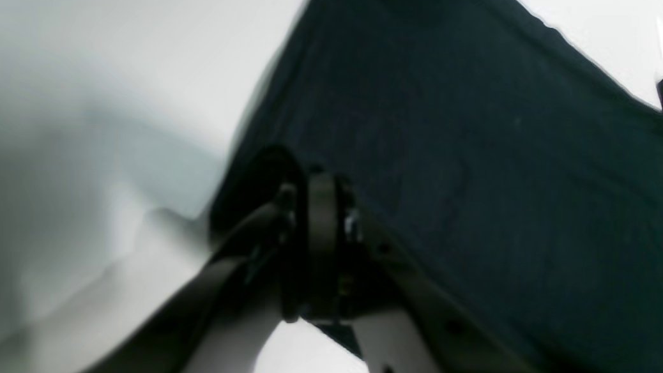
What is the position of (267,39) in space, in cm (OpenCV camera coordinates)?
(-4.3, -9.6, 23.0)

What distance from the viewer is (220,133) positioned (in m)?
0.196

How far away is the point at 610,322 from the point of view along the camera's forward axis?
29.7 cm

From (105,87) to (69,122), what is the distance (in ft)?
0.085

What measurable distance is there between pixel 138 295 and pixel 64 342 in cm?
3.3

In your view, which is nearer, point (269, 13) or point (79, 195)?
point (79, 195)

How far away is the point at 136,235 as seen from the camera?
165 mm

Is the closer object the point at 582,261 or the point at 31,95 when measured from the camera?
the point at 31,95

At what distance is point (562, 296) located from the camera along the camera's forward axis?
0.282m

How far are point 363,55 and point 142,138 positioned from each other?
0.170m

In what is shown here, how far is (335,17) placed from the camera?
0.267 m

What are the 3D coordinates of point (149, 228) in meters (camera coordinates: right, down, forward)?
(-0.091, 0.021, 0.168)

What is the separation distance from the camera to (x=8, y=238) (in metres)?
0.143

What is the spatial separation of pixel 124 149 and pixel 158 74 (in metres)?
0.049

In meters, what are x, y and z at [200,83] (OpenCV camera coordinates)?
(-0.076, -0.060, 0.201)

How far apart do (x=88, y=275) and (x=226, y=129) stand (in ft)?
0.332

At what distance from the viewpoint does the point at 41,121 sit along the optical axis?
162mm

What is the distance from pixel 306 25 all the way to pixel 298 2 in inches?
0.68

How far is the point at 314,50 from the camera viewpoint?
0.817 ft

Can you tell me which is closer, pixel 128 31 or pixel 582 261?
pixel 128 31

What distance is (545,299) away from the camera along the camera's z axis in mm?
273
